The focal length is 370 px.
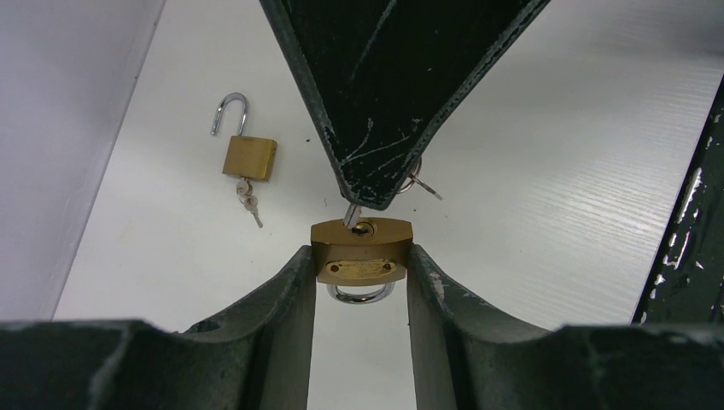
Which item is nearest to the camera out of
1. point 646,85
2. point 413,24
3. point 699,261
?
point 413,24

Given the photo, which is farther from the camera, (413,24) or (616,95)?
(616,95)

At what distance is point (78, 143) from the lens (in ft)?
1.82

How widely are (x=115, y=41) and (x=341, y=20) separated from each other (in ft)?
2.15

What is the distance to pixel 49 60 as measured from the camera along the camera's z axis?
1.628ft

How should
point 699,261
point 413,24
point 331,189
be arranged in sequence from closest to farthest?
point 413,24
point 699,261
point 331,189

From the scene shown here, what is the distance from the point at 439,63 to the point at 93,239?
66.5 cm

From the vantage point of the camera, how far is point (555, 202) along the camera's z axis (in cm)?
33.2

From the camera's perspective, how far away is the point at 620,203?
313 mm

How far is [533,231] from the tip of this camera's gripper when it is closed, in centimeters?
24.1

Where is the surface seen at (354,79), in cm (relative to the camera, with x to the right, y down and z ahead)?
(-0.3, -2.6, 7.6)

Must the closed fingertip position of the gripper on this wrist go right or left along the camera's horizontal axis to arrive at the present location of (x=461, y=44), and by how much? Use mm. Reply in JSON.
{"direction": "right", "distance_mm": 21}

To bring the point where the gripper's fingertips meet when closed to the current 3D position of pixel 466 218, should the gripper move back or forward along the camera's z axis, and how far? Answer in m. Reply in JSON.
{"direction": "forward", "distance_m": 0.210}

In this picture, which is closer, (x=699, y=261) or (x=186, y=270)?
(x=699, y=261)

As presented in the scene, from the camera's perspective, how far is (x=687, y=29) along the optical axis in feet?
1.02

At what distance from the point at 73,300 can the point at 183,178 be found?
278mm

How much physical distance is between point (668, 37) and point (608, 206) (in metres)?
0.15

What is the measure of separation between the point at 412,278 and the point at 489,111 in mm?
290

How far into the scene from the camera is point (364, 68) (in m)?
0.07

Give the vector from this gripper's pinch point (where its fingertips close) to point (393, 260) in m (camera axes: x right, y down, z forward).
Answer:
(0.011, 0.001, -0.014)

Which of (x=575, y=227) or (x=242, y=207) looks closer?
(x=575, y=227)

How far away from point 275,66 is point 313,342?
1.123ft

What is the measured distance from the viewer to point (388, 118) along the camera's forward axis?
0.08m

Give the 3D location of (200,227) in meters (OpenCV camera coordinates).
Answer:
(-0.222, 0.028, 0.486)

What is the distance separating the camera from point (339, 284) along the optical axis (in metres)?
0.14

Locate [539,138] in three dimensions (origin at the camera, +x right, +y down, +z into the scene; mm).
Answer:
(160, -63, 344)

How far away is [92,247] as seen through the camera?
566mm
